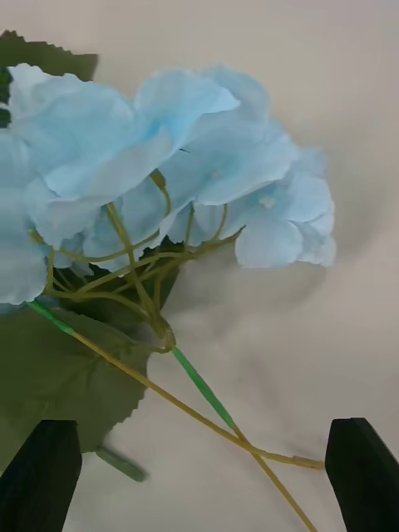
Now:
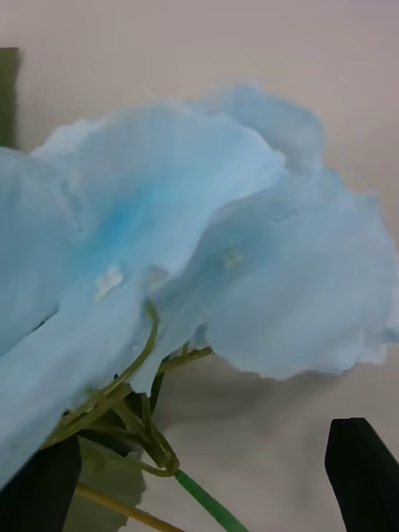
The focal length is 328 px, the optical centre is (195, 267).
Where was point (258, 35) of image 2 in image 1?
[258, 50]
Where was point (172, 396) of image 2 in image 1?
[176, 310]
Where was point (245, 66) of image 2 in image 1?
[248, 70]
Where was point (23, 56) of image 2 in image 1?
[100, 59]
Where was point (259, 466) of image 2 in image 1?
[237, 372]
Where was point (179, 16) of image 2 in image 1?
[206, 36]
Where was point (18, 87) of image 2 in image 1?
[94, 78]
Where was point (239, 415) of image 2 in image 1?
[225, 328]
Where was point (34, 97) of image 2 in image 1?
[104, 85]
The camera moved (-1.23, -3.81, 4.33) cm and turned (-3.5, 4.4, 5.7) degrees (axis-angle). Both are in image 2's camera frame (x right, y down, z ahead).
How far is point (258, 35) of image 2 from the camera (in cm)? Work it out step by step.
Same point in image 1: (258, 50)
Lens distortion: small
Without the rotation = (258, 50) rotated by (3.5, -4.4, -5.7) degrees = (211, 18)
Shift in x = 211 - 258 = -47 px
Pixels from centre = 211 - 195 = 16 px
Depth = (focal length * move right - pixels from centre * move ahead) / shift = (328 * (-1.23) - 16 * 4.33) / (-47) = (-403.44 - 69.28) / (-47) = -472.72 / (-47) = 10.1 cm
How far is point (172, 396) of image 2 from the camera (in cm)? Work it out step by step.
Same point in image 1: (176, 310)
Lens distortion: small
Without the rotation = (176, 310) rotated by (3.5, -4.4, -5.7) degrees = (154, 293)
Shift in y = 293 - 396 = -103 px
Pixels from centre = 293 - 267 = 26 px
Depth = (focal length * move down - pixels from centre * move ahead) / shift = (328 * (-3.81) - 26 * 4.33) / (-103) = (-1249.68 - 112.58) / (-103) = -1362.26 / (-103) = 13.2 cm
